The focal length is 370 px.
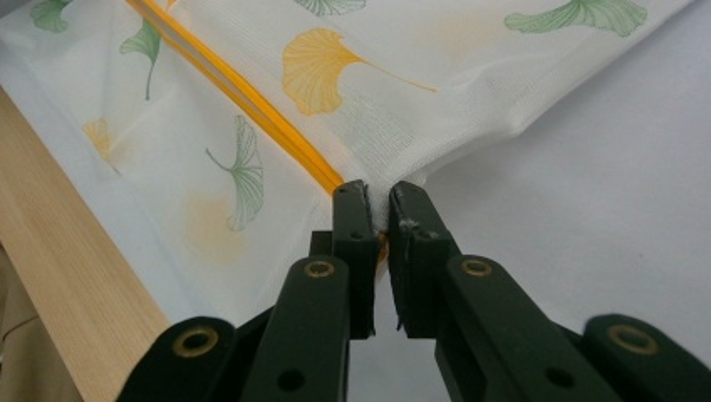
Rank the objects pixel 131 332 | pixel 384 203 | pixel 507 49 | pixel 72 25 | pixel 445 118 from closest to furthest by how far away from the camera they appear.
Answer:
pixel 384 203 → pixel 445 118 → pixel 507 49 → pixel 131 332 → pixel 72 25

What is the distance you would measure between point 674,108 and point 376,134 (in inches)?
4.96

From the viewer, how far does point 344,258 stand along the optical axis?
0.078 m

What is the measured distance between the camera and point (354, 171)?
135mm

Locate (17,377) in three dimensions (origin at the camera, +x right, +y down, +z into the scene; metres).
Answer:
(-0.204, 0.107, 0.220)

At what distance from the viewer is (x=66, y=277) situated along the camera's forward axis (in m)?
0.233

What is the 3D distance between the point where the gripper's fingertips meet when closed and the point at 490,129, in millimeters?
62

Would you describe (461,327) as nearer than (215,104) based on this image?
Yes

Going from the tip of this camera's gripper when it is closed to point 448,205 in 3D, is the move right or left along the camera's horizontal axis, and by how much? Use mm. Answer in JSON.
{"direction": "right", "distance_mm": 33}

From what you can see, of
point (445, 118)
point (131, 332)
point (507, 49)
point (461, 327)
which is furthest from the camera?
point (131, 332)

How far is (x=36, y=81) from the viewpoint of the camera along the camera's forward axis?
0.918 ft

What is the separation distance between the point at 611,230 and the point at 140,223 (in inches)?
9.23

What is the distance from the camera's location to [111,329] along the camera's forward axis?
8.41 inches

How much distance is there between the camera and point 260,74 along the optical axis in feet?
0.609

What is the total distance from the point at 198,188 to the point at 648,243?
21.1 centimetres

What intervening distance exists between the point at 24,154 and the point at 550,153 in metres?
0.359

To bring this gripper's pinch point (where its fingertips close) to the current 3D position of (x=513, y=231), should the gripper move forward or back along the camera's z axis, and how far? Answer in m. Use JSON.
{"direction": "forward", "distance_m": 0.040}

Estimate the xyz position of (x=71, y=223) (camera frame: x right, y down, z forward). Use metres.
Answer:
(-0.192, 0.016, 0.245)

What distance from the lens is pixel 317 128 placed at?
0.527 ft

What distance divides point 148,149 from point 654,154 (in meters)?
0.261

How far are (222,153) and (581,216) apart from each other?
17.8cm

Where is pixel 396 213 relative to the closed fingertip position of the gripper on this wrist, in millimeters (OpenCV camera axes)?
(2, -3, -21)

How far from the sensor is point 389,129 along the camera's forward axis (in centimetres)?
14.3

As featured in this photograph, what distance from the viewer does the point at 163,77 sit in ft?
0.771

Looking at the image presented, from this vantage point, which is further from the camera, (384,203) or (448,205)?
(448,205)

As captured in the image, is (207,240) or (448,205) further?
(207,240)

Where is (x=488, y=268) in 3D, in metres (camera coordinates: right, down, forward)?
(0.026, 0.013, 0.071)
